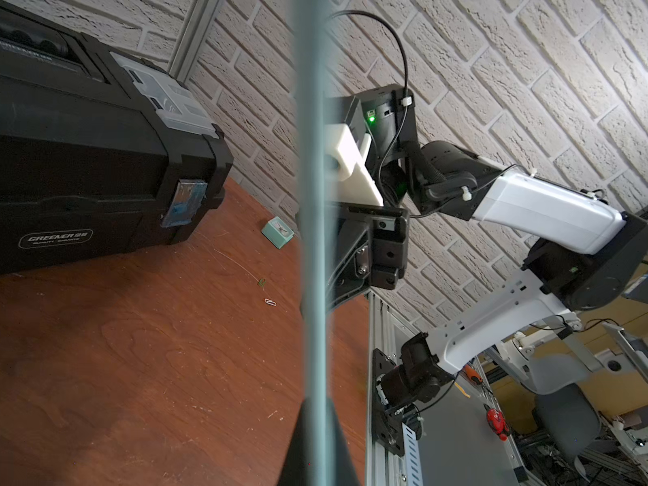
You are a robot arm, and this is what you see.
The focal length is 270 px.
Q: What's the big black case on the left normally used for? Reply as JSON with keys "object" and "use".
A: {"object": "black toolbox", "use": "storing and carrying tools"}
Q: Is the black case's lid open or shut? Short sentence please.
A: The lid is shut.
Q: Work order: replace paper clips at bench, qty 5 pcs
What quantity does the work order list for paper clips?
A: 5 pcs
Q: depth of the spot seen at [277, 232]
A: 24.6 inches.
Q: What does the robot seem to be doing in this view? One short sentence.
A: It seems to be holding a thin, pale blue-green item upright in front of the camera above a brown tabletop.
